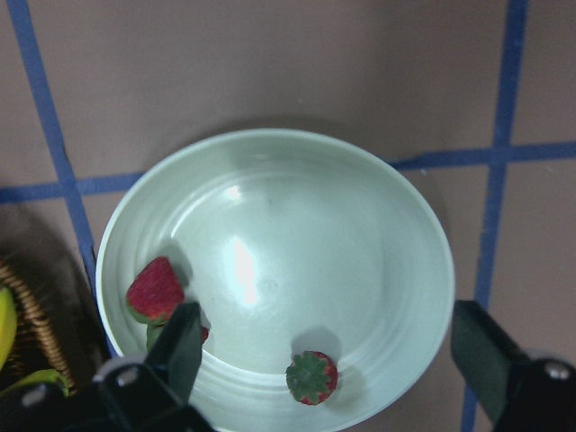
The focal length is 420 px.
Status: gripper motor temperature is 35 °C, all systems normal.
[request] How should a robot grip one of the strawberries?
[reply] Gently, so it isn't crushed
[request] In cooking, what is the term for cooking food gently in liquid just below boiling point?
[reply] Simmering
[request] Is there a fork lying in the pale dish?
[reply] No
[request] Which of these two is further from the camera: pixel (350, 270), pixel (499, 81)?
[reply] pixel (350, 270)
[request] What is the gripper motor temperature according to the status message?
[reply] 35 °C
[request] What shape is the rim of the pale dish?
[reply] Round
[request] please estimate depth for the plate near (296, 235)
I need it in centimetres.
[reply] 23.8
